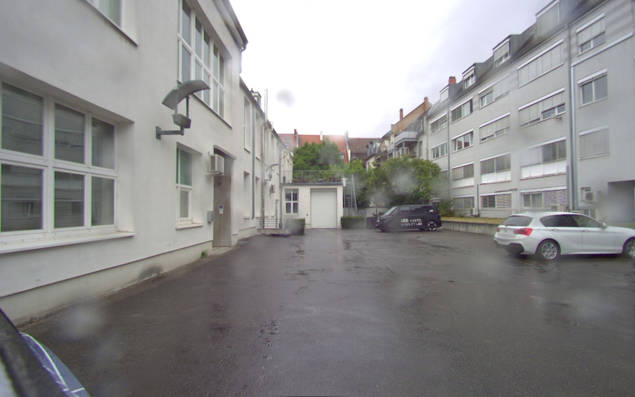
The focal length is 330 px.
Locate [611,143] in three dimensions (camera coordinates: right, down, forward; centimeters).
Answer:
(1609, -281, 1777)

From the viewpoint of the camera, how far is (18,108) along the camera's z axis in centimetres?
501

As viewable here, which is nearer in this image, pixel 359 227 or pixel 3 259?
pixel 3 259

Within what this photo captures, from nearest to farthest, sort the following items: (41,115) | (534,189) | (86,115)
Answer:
(41,115), (86,115), (534,189)

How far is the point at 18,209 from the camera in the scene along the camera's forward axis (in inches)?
295

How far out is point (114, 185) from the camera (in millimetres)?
6391

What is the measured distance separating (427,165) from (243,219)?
25.3 metres

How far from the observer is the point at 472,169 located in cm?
3167

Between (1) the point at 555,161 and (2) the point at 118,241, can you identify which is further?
(1) the point at 555,161

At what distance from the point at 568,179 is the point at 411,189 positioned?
556 inches

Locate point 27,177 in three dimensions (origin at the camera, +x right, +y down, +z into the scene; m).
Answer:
(-6.51, -0.43, 7.53)

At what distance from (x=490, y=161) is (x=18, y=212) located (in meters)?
32.7

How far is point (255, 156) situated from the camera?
2023cm

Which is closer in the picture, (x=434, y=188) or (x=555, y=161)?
(x=555, y=161)

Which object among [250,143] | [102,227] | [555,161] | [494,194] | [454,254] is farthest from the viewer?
[494,194]

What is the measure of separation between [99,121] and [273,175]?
67.8 feet

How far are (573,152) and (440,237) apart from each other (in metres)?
9.84

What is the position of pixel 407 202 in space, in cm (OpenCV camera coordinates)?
(1012, 53, 3516)

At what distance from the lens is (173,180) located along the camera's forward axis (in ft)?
26.4

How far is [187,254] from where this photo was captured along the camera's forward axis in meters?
8.87

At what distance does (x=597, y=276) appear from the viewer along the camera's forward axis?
9707mm

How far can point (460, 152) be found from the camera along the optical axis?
110ft

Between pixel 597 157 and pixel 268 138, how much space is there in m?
20.2
